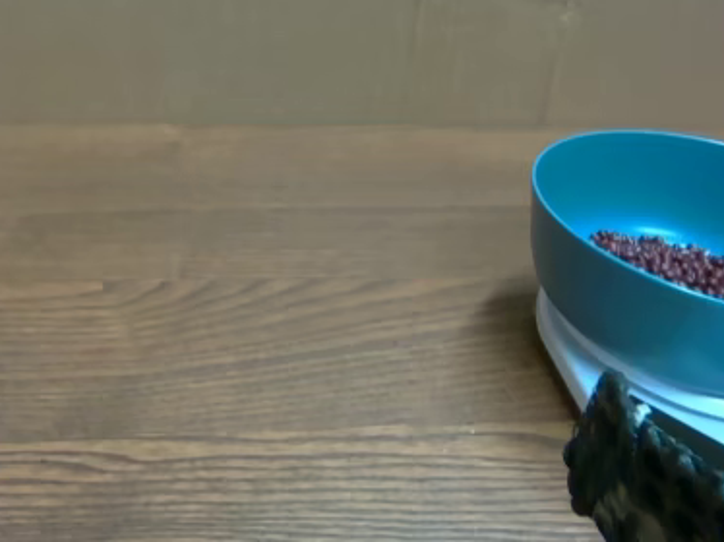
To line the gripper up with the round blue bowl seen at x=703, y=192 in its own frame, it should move 0.250 m right and 0.093 m down.
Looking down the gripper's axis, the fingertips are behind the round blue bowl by 0.272 m.
